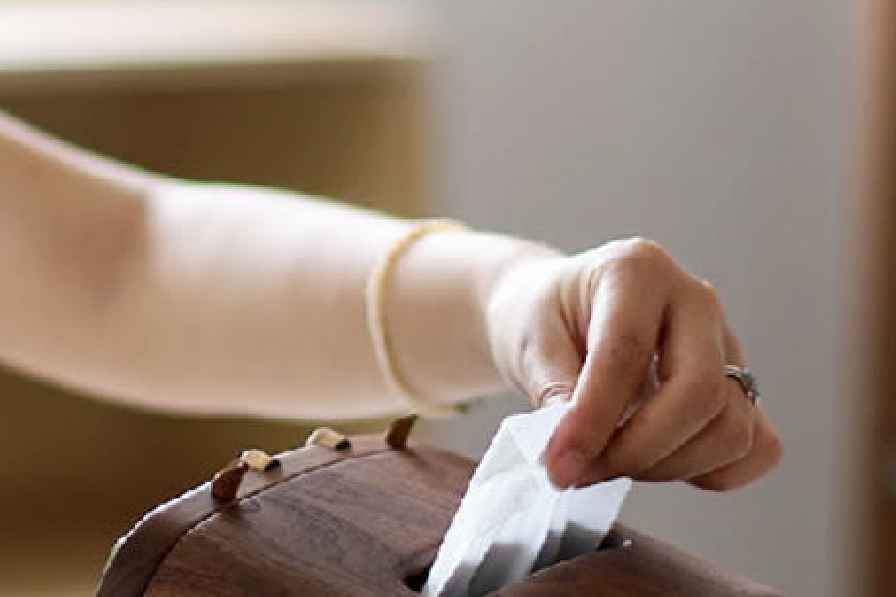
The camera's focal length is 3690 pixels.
From this vantage point, how far off is the gold bracelet? Roughly is fine.
=> 1.4 metres
Work out which of point (26, 328) and point (664, 373) is closer to the camera.
=> Point (664, 373)
In terms of distance from the camera, does the white tissue paper exceed point (465, 358)? Return a boolean.
=> False
From this vantage point, how far off is point (297, 318)? Roughly is fine.
=> 1.5 metres
What is the true 3D distance from the gold bracelet at (381, 311) to the white tissue paper at (520, 514)? Roughly is fine.
=> 0.3 metres
